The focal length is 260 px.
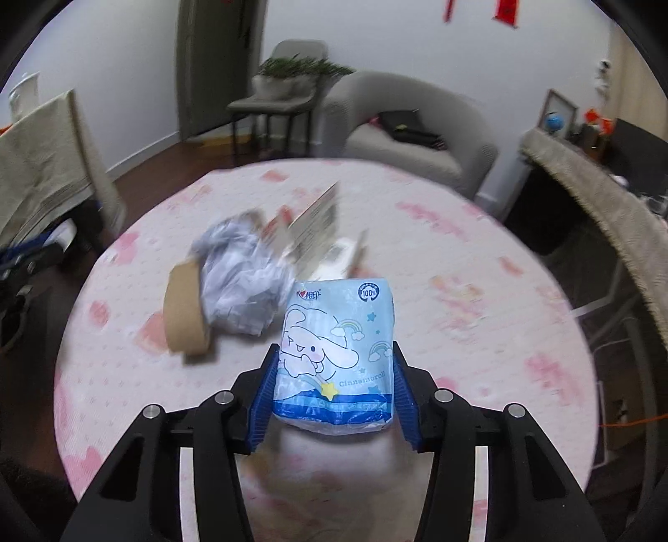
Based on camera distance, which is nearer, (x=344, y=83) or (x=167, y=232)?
(x=167, y=232)

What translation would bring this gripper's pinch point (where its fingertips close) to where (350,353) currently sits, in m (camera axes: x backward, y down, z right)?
(0.024, -0.006, 0.006)

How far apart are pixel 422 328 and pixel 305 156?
166.8 cm

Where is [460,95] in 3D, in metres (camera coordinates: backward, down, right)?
(-1.025, -1.049, 0.714)

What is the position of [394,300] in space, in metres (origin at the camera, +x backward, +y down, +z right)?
(-0.175, 0.013, 0.042)

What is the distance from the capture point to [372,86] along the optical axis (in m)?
0.994

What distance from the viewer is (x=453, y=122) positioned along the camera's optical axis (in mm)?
947

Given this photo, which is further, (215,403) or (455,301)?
(455,301)

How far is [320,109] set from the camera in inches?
52.75

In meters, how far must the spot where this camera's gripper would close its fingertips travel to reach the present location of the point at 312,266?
0.065

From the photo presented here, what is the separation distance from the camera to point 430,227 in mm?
246

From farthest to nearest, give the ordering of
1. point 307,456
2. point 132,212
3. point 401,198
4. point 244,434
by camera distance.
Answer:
1. point 132,212
2. point 401,198
3. point 307,456
4. point 244,434

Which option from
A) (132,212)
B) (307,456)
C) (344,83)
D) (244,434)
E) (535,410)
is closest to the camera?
(244,434)

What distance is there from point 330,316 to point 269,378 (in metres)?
0.041

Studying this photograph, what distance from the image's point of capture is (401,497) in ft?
0.297

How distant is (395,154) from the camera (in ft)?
2.868

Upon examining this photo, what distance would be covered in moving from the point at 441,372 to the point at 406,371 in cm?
6.8

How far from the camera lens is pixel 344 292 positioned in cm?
12.3

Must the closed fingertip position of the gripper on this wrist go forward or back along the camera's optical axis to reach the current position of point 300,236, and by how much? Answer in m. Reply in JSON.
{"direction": "forward", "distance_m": 0.020}

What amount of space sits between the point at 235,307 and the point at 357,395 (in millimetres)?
71

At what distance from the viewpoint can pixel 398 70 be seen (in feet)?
3.414

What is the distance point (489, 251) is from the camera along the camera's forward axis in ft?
0.775

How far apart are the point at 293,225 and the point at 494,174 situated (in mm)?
1664

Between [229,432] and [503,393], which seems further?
[503,393]

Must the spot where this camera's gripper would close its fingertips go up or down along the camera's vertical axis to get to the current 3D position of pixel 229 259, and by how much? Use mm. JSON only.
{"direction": "up", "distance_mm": 47}

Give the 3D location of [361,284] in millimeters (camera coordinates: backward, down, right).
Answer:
(-124, 1, 13)

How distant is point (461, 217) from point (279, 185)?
0.213 meters
